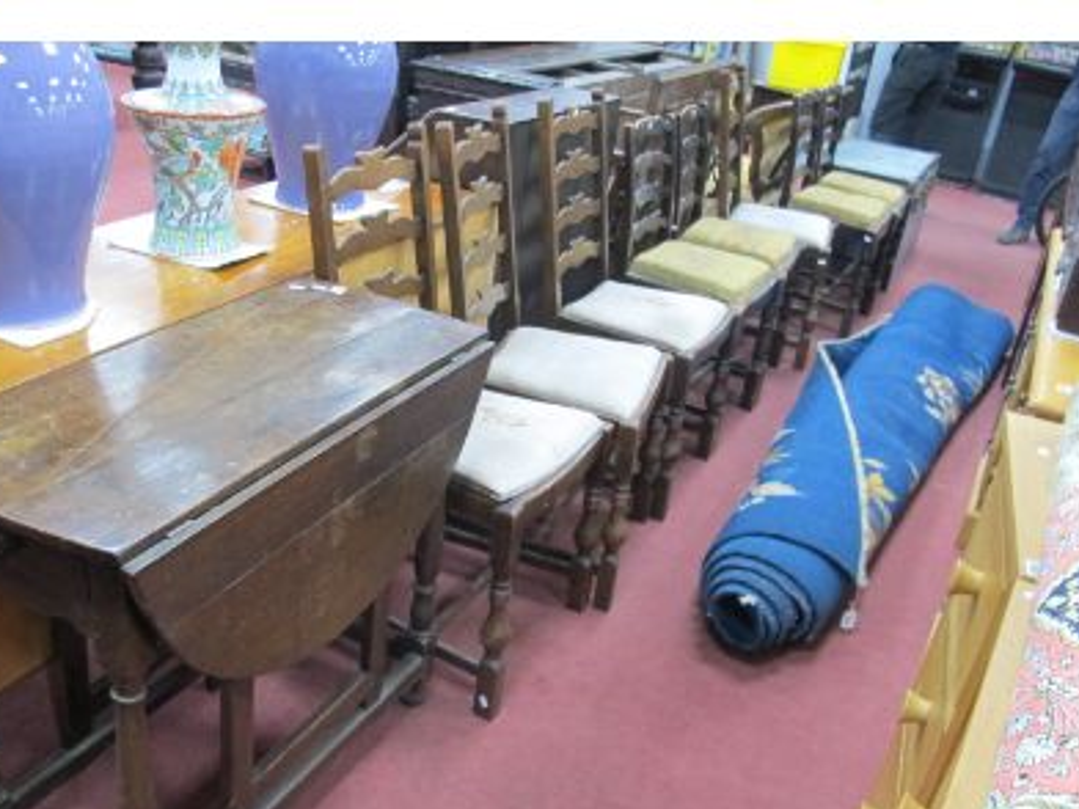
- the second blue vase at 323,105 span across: 0.30 m
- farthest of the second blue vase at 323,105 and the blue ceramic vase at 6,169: The second blue vase
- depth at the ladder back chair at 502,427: 2.67 m
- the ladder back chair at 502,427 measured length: 0.94 m
